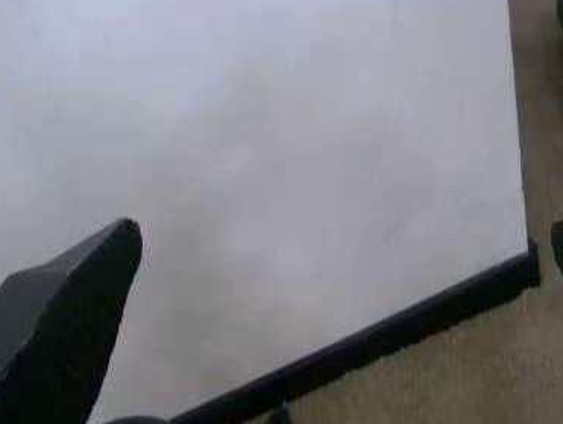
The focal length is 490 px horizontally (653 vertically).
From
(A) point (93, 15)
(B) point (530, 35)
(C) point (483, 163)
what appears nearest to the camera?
(A) point (93, 15)

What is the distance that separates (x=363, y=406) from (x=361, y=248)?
17.6cm

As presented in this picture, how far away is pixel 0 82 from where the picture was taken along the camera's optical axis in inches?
20.28

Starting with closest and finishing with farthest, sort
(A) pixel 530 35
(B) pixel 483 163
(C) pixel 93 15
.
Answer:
1. (C) pixel 93 15
2. (B) pixel 483 163
3. (A) pixel 530 35

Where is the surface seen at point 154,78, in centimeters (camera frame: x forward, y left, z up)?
(52.9, 13.5, 10.6)

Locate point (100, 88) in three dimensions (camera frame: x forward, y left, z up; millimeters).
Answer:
(528, 191, 97)

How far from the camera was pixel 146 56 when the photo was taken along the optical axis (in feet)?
1.704

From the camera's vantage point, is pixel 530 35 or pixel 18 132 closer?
pixel 18 132

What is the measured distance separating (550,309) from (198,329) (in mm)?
486

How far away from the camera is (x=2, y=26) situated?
493mm

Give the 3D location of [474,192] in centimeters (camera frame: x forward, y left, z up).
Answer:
(62.8, -24.7, 1.9)

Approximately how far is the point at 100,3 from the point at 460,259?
0.501 m

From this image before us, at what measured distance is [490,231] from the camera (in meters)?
0.655

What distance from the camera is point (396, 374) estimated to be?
0.699m

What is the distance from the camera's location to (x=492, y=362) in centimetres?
65.5

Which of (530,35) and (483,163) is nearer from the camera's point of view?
(483,163)

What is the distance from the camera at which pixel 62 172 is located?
56.2 centimetres

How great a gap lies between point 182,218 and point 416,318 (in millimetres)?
344

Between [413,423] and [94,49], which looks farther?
[413,423]

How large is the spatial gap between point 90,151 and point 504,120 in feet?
1.588

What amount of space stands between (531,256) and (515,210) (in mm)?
70

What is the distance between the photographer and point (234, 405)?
0.734 meters

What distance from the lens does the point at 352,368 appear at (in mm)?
725
